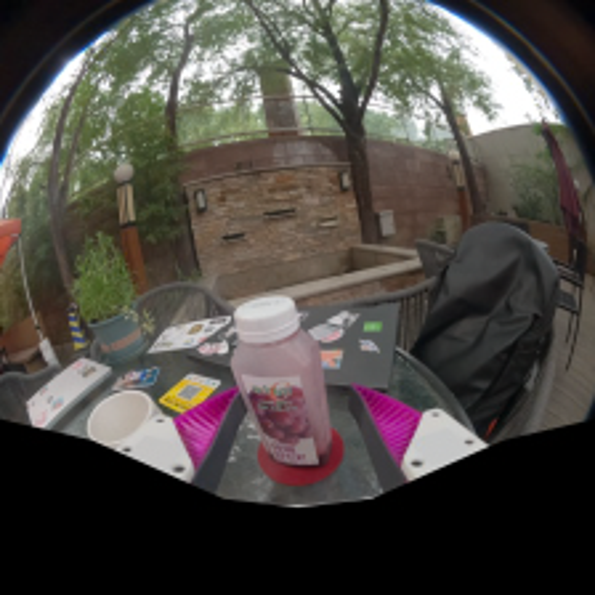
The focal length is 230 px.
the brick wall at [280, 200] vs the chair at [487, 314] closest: The chair.
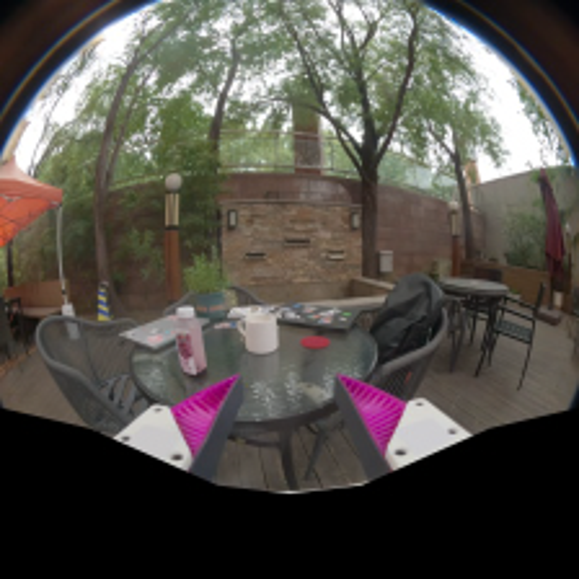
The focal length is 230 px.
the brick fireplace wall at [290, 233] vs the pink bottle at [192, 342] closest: The pink bottle.
